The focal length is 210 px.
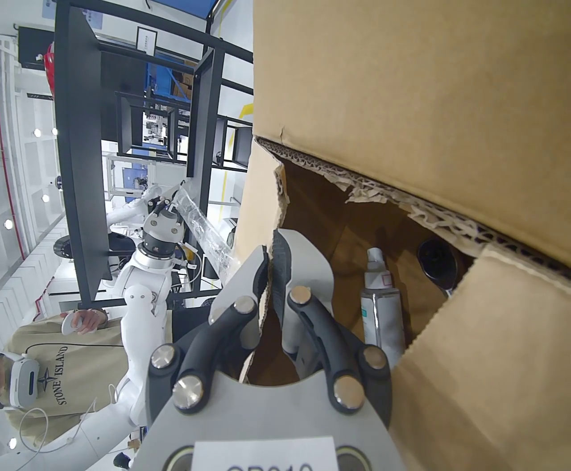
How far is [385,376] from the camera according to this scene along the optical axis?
6.1cm

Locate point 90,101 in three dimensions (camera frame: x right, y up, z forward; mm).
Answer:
(-547, 396, 590)

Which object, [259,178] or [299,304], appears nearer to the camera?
[299,304]

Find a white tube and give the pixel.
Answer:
[379, 308]

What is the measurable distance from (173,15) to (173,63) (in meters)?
3.310

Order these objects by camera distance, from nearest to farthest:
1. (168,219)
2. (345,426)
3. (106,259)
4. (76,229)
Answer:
1. (345,426)
2. (168,219)
3. (76,229)
4. (106,259)

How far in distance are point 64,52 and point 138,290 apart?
0.538m

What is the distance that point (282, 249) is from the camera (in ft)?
0.336

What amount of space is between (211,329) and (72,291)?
5.119 meters

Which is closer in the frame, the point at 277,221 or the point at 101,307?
the point at 277,221

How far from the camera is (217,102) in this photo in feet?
1.803

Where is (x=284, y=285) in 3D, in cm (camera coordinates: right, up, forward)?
(0.3, -2.2, 9.1)

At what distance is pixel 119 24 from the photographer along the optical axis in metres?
2.417

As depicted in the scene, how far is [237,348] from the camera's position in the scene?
75 mm

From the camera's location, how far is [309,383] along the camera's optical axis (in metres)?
0.061

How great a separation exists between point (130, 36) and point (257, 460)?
4052 mm

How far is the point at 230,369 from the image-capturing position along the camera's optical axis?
0.072 metres

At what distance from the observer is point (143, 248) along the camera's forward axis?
16.43 inches
